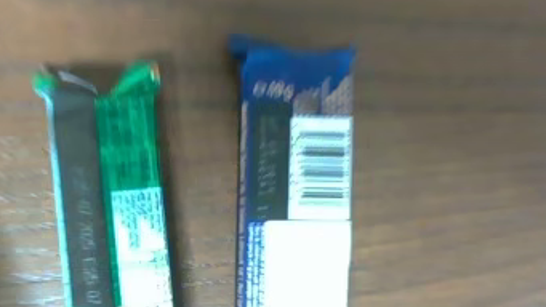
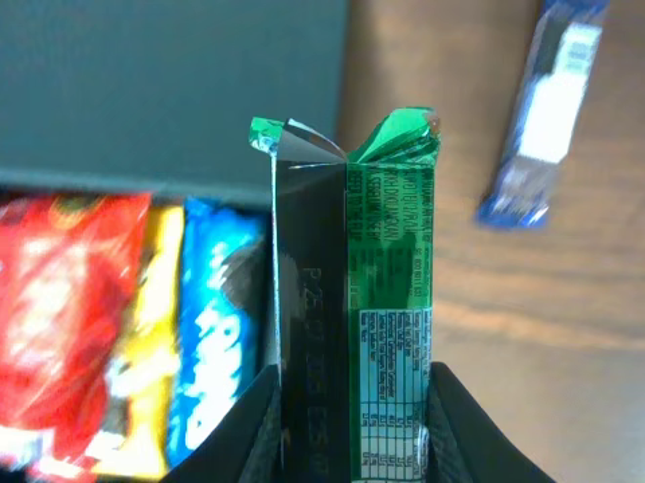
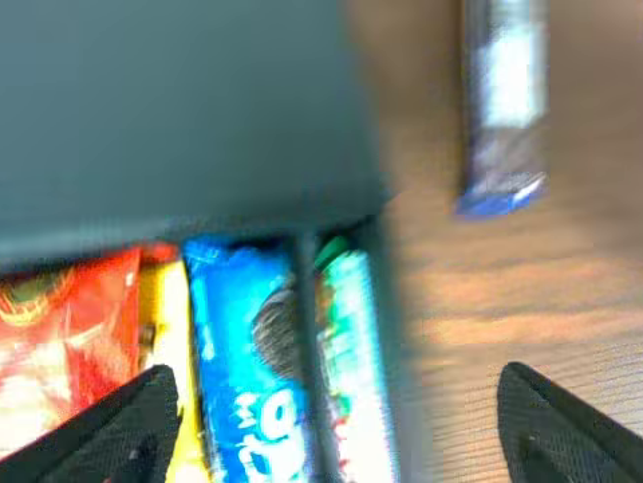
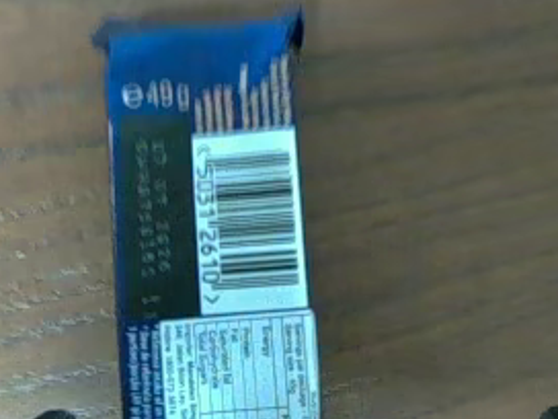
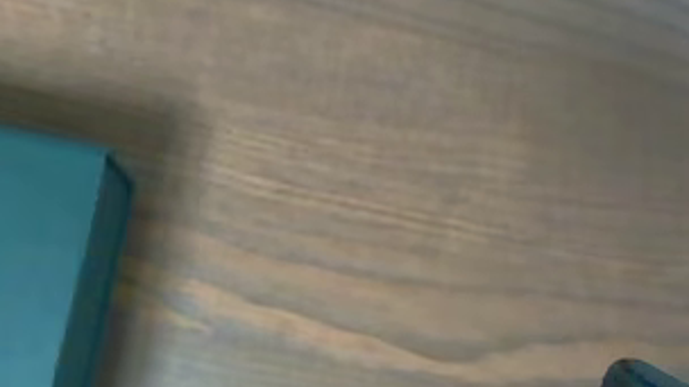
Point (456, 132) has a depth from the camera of 16.7in.
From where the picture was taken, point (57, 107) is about 15.7in away.
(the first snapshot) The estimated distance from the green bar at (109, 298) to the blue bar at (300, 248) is 2.3in.
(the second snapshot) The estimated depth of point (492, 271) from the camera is 10.5in.
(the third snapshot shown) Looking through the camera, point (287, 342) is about 7.0in away.
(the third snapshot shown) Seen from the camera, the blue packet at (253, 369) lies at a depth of 6.8in.
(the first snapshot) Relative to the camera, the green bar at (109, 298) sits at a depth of 5.9in.
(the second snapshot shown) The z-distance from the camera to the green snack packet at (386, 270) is 3.2in.
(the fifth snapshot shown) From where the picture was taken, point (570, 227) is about 16.7in away.
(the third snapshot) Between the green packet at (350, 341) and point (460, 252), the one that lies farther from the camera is point (460, 252).
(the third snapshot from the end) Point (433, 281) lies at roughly 8.8in from the camera.
